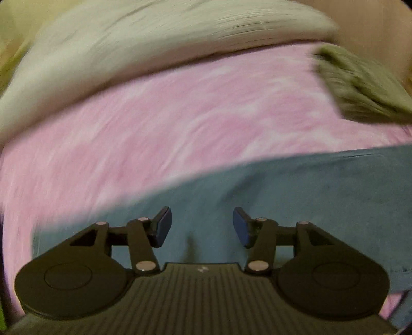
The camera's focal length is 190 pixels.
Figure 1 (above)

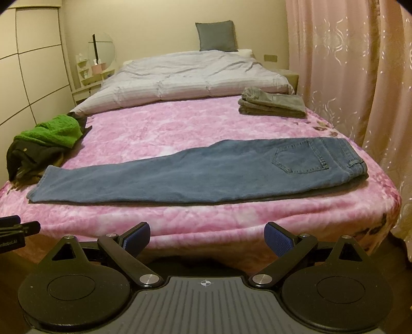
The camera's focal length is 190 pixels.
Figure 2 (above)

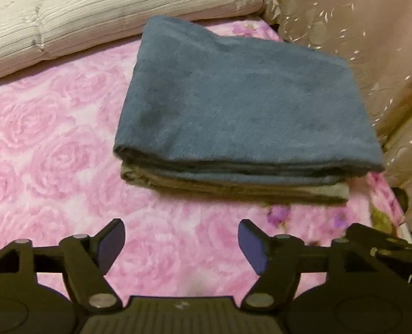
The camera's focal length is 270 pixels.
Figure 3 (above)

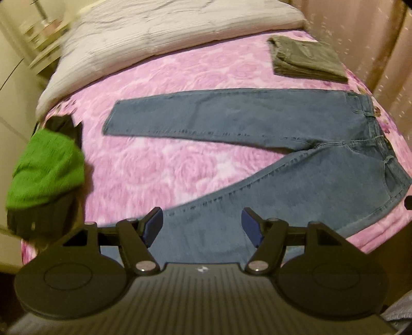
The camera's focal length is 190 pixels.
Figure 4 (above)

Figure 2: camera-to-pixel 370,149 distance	84 centimeters
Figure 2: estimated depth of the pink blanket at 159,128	74 centimeters
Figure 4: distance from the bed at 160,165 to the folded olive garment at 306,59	60 centimeters
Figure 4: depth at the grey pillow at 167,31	66 centimeters
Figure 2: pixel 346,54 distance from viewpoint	85 centimeters
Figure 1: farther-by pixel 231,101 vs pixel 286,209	11 centimeters
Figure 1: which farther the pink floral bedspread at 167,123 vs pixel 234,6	Pixel 234,6
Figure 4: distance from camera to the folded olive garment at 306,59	53 centimeters
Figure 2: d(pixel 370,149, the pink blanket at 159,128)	119 centimeters
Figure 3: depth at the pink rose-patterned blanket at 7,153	33 centimeters
